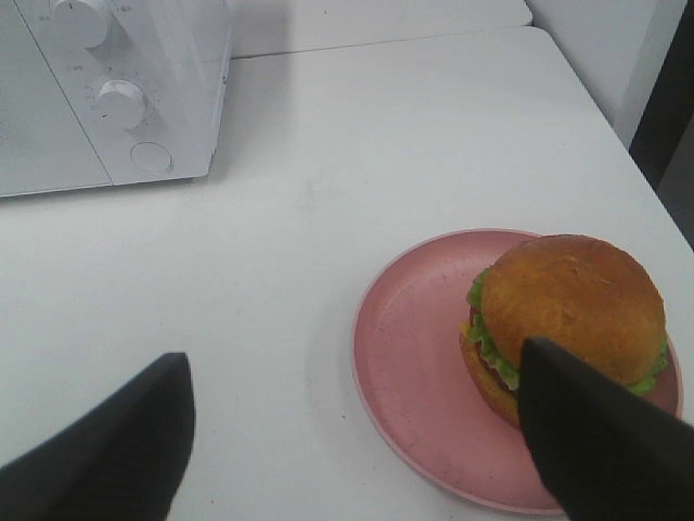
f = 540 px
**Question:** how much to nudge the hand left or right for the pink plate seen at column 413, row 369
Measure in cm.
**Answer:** Right by 4.7 cm.

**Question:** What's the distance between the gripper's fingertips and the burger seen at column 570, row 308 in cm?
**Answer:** About 18.0 cm.

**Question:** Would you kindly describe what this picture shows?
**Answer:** The picture shows a burger on a pink plate on a white surface, with a white appliance bearing round knobs at the upper left and two dark, blurred gripper fingers in the foreground.

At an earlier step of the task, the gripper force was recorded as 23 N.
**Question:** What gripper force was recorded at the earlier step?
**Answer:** 23 N

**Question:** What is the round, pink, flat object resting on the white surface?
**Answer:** It is a pink plate.

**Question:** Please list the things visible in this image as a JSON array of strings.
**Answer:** ["burger", "pink plate", "white table", "white appliance with round knobs", "dark gripper fingers"]

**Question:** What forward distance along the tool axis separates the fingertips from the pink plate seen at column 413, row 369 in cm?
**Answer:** About 22.6 cm.

